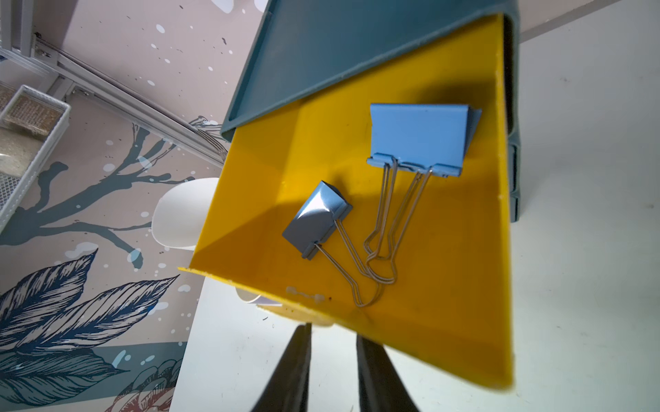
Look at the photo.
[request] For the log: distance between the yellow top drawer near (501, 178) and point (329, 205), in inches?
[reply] roughly 4.2 in
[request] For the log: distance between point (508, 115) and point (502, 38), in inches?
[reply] roughly 1.6 in
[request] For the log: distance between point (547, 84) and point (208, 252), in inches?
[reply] roughly 15.1 in
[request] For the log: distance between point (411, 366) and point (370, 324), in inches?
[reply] roughly 7.3 in
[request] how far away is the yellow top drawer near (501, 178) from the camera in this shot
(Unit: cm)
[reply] roughly 8.6 cm
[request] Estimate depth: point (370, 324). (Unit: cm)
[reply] roughly 11.4 cm
